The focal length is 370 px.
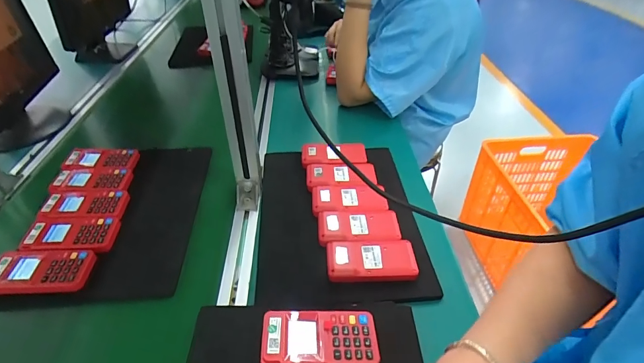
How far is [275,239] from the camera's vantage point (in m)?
0.581

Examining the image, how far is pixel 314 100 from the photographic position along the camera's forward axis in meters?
0.980

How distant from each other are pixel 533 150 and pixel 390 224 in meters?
1.029

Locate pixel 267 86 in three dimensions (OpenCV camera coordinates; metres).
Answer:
(-0.152, -0.265, 1.029)

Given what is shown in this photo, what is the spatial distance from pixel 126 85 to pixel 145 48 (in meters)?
0.279

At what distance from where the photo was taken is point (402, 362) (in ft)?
1.407

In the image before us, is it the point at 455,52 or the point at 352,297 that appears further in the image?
the point at 455,52

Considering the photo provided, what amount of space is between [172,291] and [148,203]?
0.563ft

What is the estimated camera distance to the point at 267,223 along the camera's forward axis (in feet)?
2.005

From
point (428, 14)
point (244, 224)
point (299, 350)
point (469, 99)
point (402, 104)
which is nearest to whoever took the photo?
point (299, 350)

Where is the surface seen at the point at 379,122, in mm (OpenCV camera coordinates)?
(137, -140, 875)

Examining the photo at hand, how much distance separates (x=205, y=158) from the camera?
2.286ft

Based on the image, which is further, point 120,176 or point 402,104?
point 402,104

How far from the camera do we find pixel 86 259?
517 millimetres

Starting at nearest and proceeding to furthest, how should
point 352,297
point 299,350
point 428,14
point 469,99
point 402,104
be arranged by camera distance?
point 299,350, point 352,297, point 428,14, point 402,104, point 469,99

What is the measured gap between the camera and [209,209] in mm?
599

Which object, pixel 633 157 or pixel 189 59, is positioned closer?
pixel 633 157

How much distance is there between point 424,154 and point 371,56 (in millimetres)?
360

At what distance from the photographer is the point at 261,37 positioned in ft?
3.405

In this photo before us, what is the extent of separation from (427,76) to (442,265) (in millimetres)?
406

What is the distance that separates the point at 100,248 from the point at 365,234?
1.270 ft

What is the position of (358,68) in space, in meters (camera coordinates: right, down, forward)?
(0.110, -0.345, 1.130)

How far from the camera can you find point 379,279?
0.497 m
